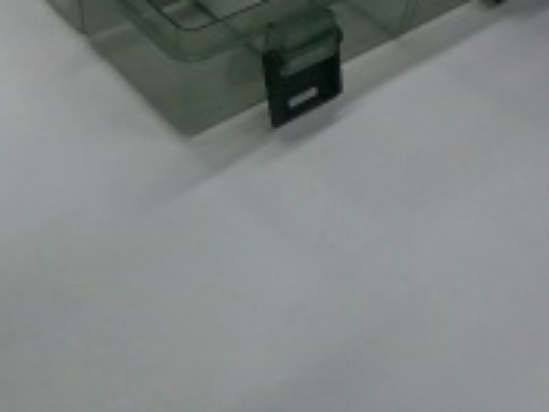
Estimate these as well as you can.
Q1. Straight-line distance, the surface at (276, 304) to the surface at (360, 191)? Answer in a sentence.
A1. Going straight from the surface at (276, 304) to the surface at (360, 191) covers 0.048 metres.

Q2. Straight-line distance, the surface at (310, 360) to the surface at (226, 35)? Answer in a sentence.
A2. Going straight from the surface at (310, 360) to the surface at (226, 35) covers 0.089 metres.

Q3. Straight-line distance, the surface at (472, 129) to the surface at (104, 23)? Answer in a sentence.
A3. Going straight from the surface at (472, 129) to the surface at (104, 23) covers 0.128 metres.

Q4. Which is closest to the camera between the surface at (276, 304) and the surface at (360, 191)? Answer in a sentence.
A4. Between the surface at (276, 304) and the surface at (360, 191), the one closer to the camera is the surface at (276, 304).

